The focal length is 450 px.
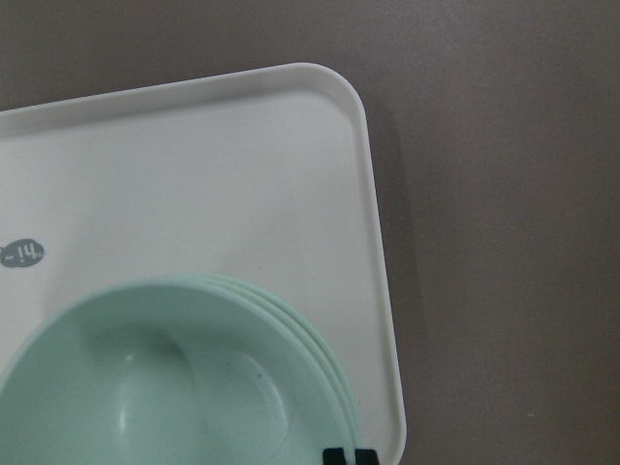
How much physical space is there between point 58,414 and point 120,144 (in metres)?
0.141

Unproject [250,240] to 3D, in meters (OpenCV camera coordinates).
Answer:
(-0.033, 0.005, 0.241)

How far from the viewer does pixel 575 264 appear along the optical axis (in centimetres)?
22.5

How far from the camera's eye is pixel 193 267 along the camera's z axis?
0.800ft

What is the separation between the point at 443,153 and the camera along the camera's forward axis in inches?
9.26

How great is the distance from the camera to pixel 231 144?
246mm

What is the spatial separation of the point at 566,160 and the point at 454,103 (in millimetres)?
63

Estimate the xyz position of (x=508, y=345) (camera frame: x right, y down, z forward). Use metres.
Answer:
(0.099, 0.058, 0.226)

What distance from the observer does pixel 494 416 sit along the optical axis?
0.224 m

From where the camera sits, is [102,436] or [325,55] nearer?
[102,436]

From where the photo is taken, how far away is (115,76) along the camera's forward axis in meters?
0.257

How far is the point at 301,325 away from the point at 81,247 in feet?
0.433

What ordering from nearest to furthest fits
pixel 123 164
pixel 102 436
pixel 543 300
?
pixel 102 436, pixel 543 300, pixel 123 164

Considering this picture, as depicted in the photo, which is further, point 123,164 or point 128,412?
point 123,164

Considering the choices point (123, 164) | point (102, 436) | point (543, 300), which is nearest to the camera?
point (102, 436)

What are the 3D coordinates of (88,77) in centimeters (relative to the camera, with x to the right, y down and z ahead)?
(-12.9, -8.9, 25.9)

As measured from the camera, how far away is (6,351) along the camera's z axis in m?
0.253

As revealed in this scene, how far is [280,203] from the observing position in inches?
9.49

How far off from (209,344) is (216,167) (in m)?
0.095

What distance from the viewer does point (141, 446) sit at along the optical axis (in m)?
0.211

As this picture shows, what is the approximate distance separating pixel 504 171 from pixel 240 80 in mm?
147

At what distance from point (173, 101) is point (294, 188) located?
83 mm

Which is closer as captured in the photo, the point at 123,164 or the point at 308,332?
the point at 308,332
